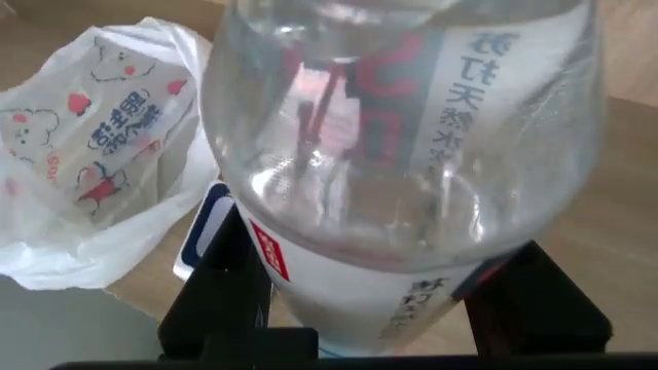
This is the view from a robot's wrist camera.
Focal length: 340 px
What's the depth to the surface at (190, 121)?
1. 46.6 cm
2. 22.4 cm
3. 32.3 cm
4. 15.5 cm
1. 46.6 cm
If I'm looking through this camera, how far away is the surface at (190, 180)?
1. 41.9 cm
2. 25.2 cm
1. 41.9 cm
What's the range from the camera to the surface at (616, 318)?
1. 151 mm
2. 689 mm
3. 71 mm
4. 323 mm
4. 323 mm
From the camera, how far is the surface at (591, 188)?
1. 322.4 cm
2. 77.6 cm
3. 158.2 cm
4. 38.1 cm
4. 38.1 cm
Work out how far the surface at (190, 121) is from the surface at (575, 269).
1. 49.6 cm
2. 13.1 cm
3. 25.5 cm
1. 49.6 cm
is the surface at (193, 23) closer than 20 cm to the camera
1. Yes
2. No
2. No
